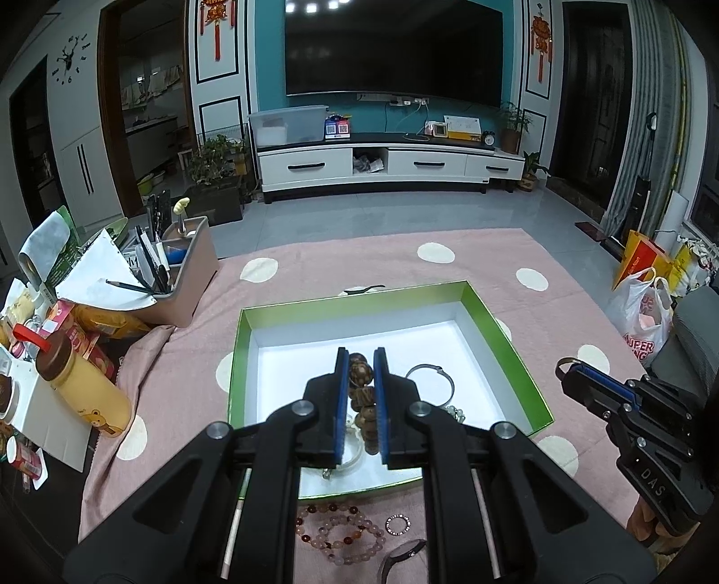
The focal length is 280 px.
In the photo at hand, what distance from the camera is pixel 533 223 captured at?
1.62 m

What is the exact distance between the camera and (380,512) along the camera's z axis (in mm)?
187

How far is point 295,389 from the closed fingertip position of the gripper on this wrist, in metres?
0.20

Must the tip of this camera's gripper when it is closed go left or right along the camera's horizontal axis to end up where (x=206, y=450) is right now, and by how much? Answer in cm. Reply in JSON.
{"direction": "left", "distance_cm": 4.1}

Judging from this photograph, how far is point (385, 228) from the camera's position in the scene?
1482mm

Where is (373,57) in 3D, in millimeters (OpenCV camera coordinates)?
(97, -1550, 1412)

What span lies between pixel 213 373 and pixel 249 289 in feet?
0.53

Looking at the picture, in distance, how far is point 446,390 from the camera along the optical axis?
287 millimetres

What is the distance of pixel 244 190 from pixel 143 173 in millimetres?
1728

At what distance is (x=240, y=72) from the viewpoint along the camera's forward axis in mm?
1334

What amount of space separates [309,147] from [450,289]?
1.52 metres

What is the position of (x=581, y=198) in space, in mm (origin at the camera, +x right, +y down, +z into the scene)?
(2094, -816, 1885)

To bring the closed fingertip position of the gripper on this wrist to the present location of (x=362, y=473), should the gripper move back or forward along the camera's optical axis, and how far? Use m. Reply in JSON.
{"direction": "forward", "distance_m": 0.087}

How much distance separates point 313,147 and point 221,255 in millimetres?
850

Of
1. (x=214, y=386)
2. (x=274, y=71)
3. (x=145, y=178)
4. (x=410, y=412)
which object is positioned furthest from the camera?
(x=145, y=178)

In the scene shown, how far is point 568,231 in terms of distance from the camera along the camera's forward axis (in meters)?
1.58

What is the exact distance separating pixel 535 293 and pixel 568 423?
9.70 inches

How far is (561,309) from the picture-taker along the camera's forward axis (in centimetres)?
38.3

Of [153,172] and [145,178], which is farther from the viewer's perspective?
[153,172]

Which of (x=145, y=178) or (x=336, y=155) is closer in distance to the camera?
(x=336, y=155)

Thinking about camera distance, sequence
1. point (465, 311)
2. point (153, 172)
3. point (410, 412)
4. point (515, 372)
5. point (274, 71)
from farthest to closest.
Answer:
point (153, 172)
point (274, 71)
point (465, 311)
point (515, 372)
point (410, 412)

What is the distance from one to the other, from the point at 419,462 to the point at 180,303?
39.0cm

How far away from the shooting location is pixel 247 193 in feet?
5.65

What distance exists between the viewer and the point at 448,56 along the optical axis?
142.5cm

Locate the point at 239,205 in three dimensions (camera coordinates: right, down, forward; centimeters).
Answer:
(-73.1, -48.1, 152.8)

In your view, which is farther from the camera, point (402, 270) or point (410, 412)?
point (402, 270)

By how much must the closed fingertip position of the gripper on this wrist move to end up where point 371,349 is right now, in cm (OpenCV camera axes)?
(1.5, 4.5, 20.4)
